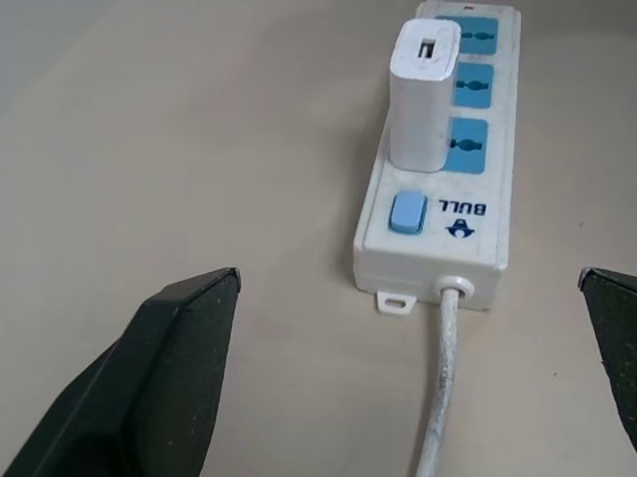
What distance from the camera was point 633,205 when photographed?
21.7 cm

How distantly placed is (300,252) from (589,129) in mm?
152

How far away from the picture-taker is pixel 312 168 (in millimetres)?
249

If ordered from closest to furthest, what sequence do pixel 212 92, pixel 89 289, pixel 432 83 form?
pixel 432 83 → pixel 89 289 → pixel 212 92

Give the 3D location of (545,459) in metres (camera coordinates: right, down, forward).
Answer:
(0.074, 0.072, 0.165)

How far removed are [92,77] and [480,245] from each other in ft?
0.777

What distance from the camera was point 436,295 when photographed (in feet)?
0.639

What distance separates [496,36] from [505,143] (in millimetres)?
62

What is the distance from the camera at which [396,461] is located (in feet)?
0.564

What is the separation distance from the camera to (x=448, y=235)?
0.606 feet

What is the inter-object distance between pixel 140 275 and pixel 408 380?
117 mm

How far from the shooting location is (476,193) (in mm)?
193

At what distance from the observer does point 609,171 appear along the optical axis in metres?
0.230

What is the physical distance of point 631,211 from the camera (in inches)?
8.49

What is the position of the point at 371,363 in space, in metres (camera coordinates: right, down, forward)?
(0.020, 0.046, 0.193)

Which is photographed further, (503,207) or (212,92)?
(212,92)

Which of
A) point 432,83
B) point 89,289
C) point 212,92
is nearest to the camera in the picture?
point 432,83

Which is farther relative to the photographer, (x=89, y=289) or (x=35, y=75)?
(x=35, y=75)

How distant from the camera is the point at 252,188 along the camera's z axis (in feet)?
0.805

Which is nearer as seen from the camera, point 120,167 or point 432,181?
point 432,181

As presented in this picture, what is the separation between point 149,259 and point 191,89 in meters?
0.108

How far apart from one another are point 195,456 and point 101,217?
0.186 metres

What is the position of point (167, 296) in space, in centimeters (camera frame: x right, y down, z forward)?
(-2.3, 0.9, 8.4)
